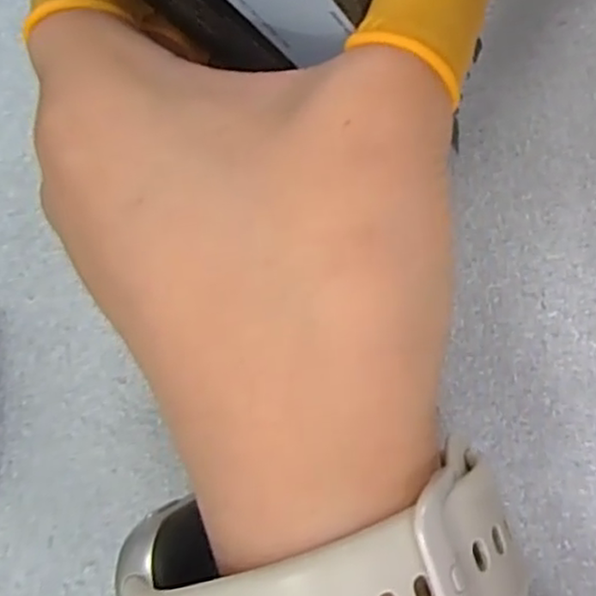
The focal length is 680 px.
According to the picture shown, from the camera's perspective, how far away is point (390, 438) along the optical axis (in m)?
0.099

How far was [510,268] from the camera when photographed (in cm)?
16.3

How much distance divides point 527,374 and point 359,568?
0.262 ft

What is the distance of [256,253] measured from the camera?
0.320 ft

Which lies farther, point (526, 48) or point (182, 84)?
point (526, 48)

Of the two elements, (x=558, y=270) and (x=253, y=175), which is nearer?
(x=253, y=175)

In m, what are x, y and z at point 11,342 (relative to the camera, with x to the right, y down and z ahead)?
(-0.070, 0.010, 0.178)

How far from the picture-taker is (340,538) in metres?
0.096

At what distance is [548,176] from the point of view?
0.545 ft

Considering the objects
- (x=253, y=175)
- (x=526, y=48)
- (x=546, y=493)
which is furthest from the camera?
(x=526, y=48)

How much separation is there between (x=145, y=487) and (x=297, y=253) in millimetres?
92

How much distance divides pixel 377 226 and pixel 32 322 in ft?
0.372

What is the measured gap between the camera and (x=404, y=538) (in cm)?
9.7

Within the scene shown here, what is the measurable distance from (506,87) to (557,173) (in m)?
0.027

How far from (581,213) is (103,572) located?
13.9cm

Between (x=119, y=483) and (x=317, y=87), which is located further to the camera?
(x=119, y=483)

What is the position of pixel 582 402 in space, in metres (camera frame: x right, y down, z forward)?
(0.065, 0.024, 0.155)

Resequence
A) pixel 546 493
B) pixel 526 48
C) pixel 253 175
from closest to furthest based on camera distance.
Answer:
pixel 253 175 → pixel 546 493 → pixel 526 48

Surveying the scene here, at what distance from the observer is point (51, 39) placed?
0.383 feet

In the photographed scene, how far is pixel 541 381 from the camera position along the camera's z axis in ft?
0.516

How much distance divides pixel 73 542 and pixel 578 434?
0.117m

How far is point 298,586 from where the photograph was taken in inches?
3.75

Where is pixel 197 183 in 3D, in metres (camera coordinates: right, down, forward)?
(-0.014, -0.017, 0.101)
